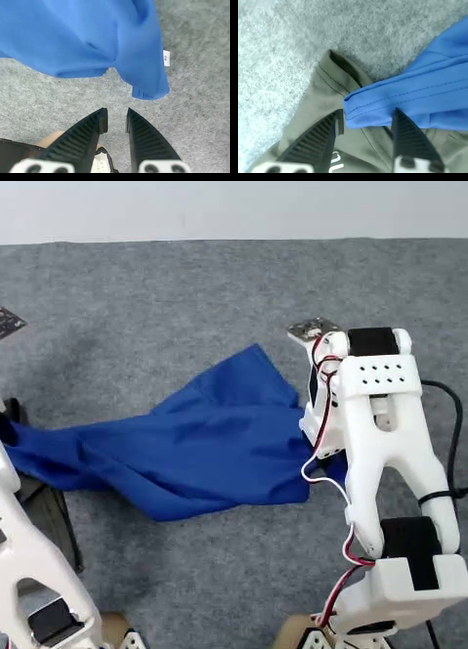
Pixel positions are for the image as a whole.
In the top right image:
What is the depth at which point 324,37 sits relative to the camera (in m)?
0.13

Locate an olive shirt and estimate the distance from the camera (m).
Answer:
(320, 104), 0.142 m

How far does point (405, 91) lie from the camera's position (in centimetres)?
11.8

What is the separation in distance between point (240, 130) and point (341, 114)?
0.410 ft

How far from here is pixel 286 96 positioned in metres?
0.15

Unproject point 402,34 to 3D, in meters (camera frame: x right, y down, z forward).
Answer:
(0.039, -0.041, 0.129)

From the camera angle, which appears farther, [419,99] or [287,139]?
[287,139]

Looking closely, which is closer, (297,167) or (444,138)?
(297,167)

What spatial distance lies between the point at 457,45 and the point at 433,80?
0.03 meters

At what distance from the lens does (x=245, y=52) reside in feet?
0.47

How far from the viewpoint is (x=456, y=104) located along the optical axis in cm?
11.3

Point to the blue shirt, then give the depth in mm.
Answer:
(425, 97), 116 mm

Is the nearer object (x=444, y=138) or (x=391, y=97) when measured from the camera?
(x=391, y=97)

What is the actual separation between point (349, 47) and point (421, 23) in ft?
0.19

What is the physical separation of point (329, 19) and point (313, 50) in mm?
29

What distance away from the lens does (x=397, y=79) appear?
4.71 inches

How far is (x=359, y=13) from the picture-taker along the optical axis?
125 mm

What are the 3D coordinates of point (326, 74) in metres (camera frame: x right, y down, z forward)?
(-0.022, -0.011, 0.134)

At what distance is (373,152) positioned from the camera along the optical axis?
0.14 m
